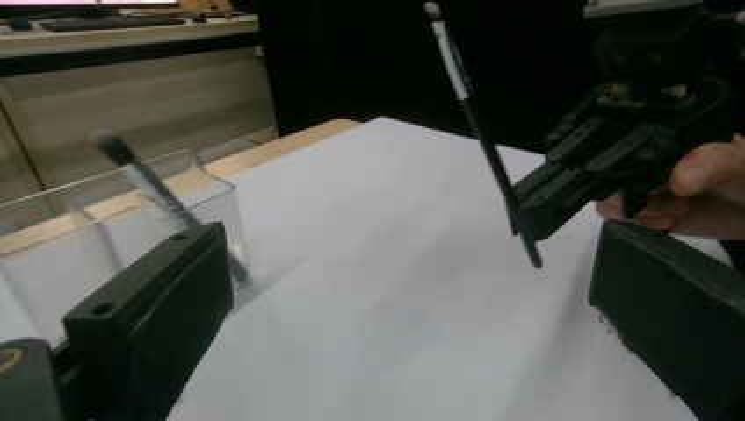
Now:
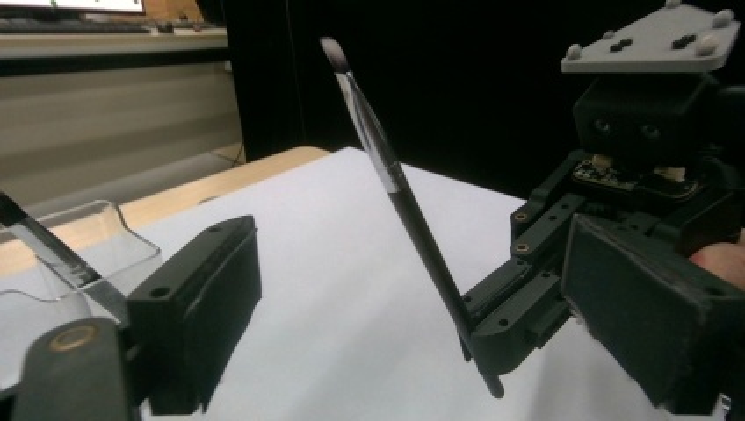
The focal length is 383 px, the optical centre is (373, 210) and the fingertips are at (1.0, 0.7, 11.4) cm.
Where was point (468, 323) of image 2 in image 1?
[515, 203]
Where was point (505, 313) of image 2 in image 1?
[541, 193]
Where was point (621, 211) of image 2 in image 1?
[632, 125]
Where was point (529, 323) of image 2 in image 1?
[559, 201]
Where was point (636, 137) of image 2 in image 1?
[645, 63]
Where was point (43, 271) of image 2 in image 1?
[145, 203]
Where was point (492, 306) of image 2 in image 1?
[532, 191]
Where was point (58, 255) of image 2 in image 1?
[157, 190]
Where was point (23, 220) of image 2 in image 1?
[133, 160]
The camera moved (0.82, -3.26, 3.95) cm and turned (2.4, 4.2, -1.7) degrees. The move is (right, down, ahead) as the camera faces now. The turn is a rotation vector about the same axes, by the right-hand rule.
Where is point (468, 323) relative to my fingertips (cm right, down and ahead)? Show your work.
In image 1: (515, 203)
Lens distortion: small
Without the rotation = (515, 203) rotated by (-2.4, -4.2, 1.7) degrees = (484, 223)
Disparity in y = 223 - 323 = -100 px
Pixels from centre = 223 - 210 = 13 px
Depth = (focal length · move down - pixels from centre · move ahead) / disparity = (383 · (-3.26) - 13 · 3.95) / (-100) = (-1248.58 - 51.35) / (-100) = -1299.93 / (-100) = 13.0 cm
Right of the camera = (x - centre x) · depth / focal length = (468 - 373) · 13.0 / 383 = 3.2 cm
Down from the camera = (y - centre y) · depth / focal length = (323 - 210) · 13.0 / 383 = 3.8 cm
From the fingertips = (right, down, depth) - fingertips = (3.2, 3.8, 13.0) - (1.0, 0.7, 11.4) = (2.2, 3.1, 1.6) cm
If I closed now, would that point be between the fingertips? no
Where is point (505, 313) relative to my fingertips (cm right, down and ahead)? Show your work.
In image 1: (541, 193)
Lens distortion: small
Without the rotation = (541, 193) rotated by (-2.4, -4.2, 1.7) degrees = (509, 214)
Disparity in y = 214 - 313 = -99 px
Pixels from centre = 214 - 210 = 4 px
Depth = (focal length · move down - pixels from centre · move ahead) / disparity = (383 · (-3.26) - 4 · 3.95) / (-99) = (-1248.58 - 15.8) / (-99) = -1264.38 / (-99) = 12.8 cm
Right of the camera = (x - centre x) · depth / focal length = (505 - 373) · 12.8 / 383 = 4.4 cm
Down from the camera = (y - centre y) · depth / focal length = (313 - 210) · 12.8 / 383 = 3.4 cm
From the fingertips = (right, down, depth) - fingertips = (4.4, 3.4, 12.8) - (1.0, 0.7, 11.4) = (3.4, 2.7, 1.4) cm
If I closed now, would that point be between the fingertips? no
